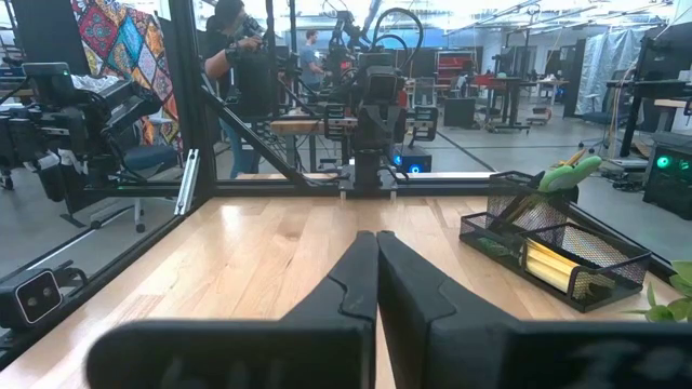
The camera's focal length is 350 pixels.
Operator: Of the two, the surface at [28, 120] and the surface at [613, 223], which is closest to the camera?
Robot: surface at [28, 120]
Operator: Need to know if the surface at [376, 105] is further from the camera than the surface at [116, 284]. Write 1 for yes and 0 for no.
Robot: 1
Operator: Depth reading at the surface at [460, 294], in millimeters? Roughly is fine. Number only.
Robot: 67
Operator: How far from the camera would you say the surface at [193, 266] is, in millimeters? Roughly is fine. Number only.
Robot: 496
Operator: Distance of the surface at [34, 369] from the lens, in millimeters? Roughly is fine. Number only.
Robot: 321
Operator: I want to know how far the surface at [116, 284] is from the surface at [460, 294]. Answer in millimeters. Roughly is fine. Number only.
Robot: 511
